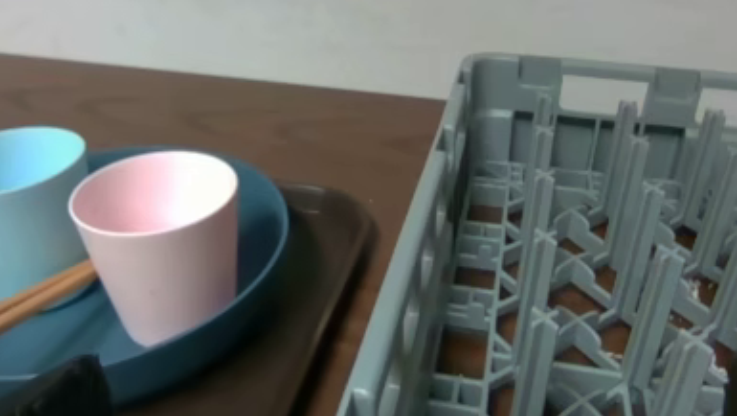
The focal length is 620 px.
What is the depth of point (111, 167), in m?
0.31
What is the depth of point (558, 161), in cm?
48.4
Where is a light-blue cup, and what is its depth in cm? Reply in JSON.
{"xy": [23, 221], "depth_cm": 29.6}
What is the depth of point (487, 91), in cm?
45.5
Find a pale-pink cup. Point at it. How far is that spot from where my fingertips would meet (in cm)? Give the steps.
Where the fingertips would meet: at (402, 408), depth ≈ 9.5 cm
Pale-pink cup: at (156, 204), depth ≈ 32.4 cm
Forward = object depth - fingertip depth = 32.4 - 9.5 = 22.9 cm
Right of the fingertips ≈ -13.0 cm
Down from the fingertips ≈ -2.2 cm
Distance = √(forward² + right² + down²) = √(22.9² + (-13.0)² + (-2.2)²) = 26.4 cm
